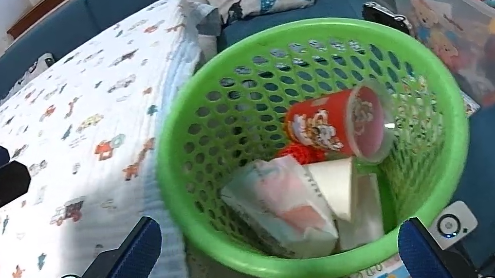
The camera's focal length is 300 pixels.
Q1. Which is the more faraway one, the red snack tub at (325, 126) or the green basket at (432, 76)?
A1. The red snack tub, I'd say.

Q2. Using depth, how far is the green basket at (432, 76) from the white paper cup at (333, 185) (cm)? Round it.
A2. It's about 14 centimeters.

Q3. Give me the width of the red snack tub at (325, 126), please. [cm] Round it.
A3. My estimate is 7 centimeters.

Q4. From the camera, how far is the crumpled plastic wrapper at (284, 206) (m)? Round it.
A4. It's about 0.30 meters away.

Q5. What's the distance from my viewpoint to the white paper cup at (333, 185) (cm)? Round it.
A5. Somewhere near 30 centimeters.

